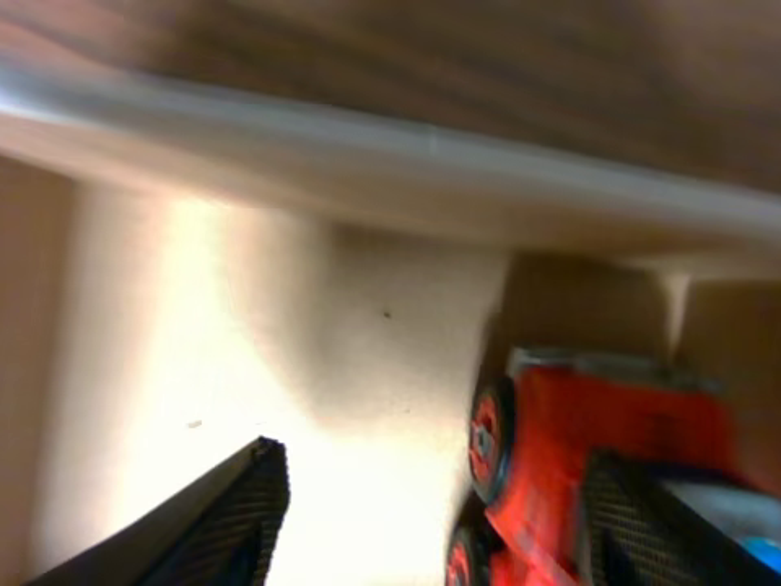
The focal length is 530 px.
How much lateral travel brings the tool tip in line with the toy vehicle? The left/right displacement of the toy vehicle relative to the tool tip is 35 mm right.
